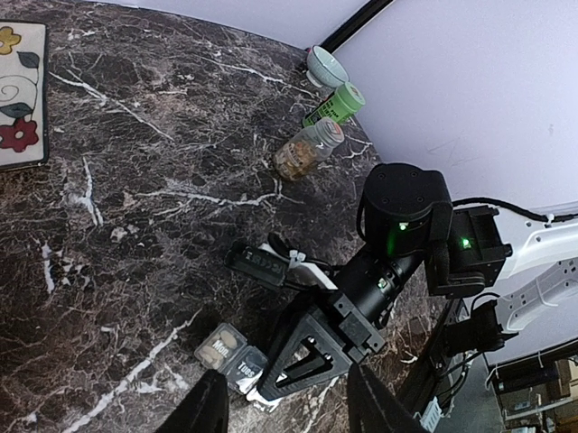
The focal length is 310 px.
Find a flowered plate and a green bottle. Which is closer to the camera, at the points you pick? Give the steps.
Flowered plate: at (32, 148), depth ≈ 19.9 cm
Green bottle: at (346, 101), depth ≈ 46.2 cm
Comparison: 19.9 < 46.2
Closer: flowered plate
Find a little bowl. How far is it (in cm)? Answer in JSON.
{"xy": [326, 71], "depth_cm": 58.6}
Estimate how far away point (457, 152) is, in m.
0.644
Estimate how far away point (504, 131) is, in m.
0.559
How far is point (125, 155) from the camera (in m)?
0.277
